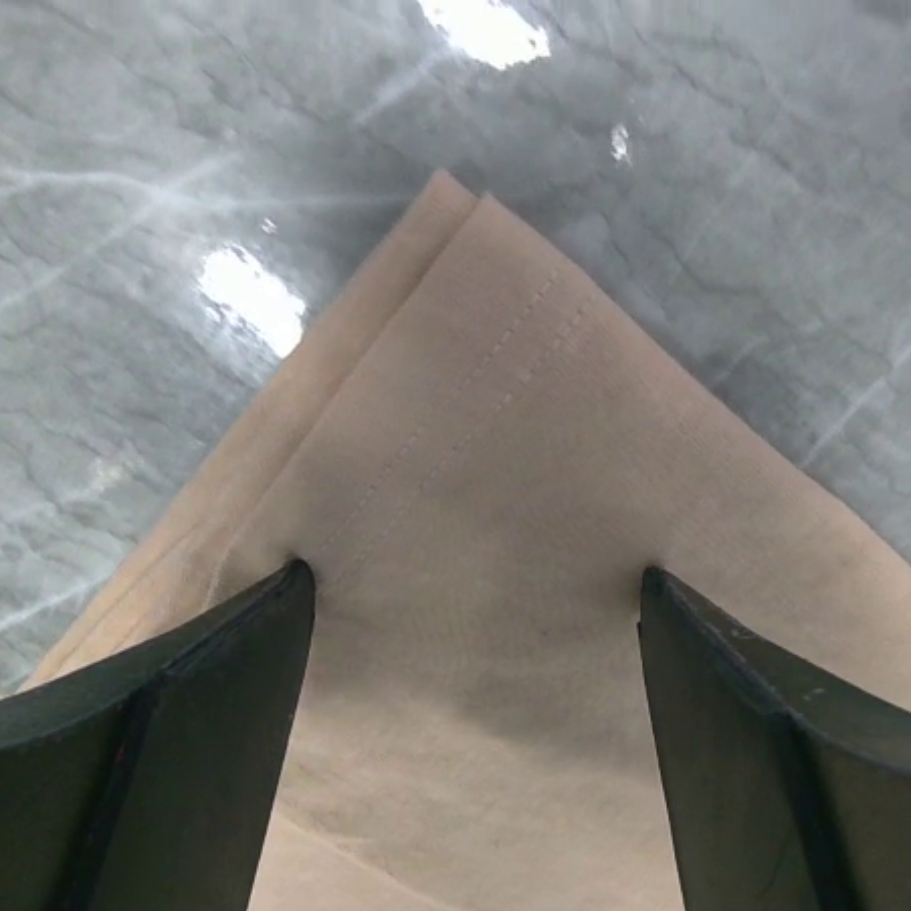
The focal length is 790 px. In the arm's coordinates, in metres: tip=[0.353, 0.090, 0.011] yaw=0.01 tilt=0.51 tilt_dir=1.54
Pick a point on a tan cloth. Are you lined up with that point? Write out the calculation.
Tan cloth: at (475, 445)
Spot straight below the gripper: (471, 571)
Gap right in the image ≈ 0.001 m
Gap up in the image ≈ 0.026 m
Image right, in the arm's axes = (cos(yaw), sin(yaw)) = (cos(0.01), sin(0.01)) = (1.000, 0.010)
Image up, in the arm's axes = (-sin(yaw), cos(yaw)) = (-0.010, 1.000)
Move = gap right × image right + gap up × image up = 0.001 × (1.000, 0.010) + 0.026 × (-0.010, 1.000) = (0.001, 0.026) m
New position = tip + move = (0.353, 0.090) + (0.001, 0.026) = (0.354, 0.116) m
Length of the move = √(0.001² + 0.026²) = 0.026 m
Lined up (within 0.02 m)? 0.026 ≥ 0.02, so no
